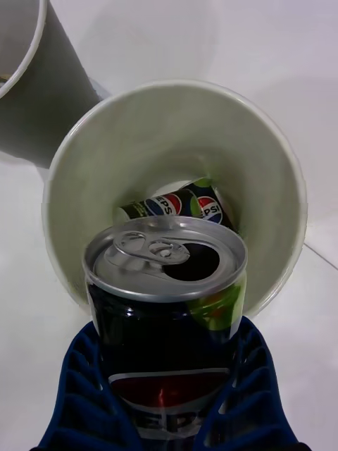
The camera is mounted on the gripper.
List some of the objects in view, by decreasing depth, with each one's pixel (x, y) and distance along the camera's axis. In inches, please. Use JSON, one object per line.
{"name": "white trash bin", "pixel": [139, 142], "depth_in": 11.8}
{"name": "white trash bin", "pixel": [45, 88], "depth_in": 11.1}

